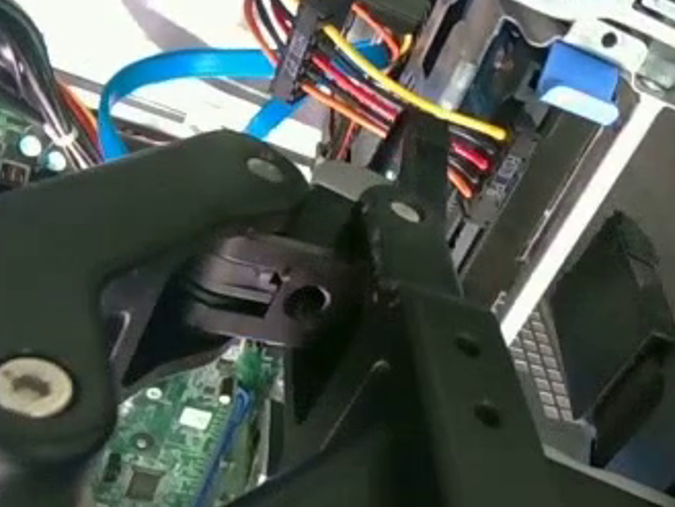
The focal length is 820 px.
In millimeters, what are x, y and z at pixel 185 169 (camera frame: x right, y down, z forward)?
(-18, -10, 102)

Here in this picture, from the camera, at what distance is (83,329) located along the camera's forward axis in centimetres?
7.4

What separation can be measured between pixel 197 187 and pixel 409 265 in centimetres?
2.7

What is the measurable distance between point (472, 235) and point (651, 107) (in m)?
0.049

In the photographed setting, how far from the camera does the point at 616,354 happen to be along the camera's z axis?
0.119m

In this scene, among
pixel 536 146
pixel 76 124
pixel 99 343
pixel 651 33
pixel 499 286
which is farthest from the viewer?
pixel 76 124

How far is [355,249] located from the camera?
10.8cm

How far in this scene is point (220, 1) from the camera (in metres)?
0.314

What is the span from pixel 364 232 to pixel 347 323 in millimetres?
12

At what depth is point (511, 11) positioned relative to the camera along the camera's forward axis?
0.168 m

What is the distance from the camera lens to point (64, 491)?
68mm

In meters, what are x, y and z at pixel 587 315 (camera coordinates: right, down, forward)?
(0.042, 0.010, 0.132)

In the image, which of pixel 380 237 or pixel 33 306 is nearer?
pixel 33 306

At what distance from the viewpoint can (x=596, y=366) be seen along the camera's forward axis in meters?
0.122

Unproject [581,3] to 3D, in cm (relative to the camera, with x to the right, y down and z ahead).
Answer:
(4.4, -4.5, 14.3)

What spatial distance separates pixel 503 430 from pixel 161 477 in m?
0.383

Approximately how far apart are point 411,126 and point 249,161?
4.7 centimetres

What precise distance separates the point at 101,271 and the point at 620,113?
0.129 metres

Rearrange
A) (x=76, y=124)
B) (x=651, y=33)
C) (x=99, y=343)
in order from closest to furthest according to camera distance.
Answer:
(x=99, y=343), (x=651, y=33), (x=76, y=124)

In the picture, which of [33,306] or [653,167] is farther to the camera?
[653,167]

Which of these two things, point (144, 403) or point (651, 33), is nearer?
point (651, 33)

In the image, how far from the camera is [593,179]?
17.9 centimetres

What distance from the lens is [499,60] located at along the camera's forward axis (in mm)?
172
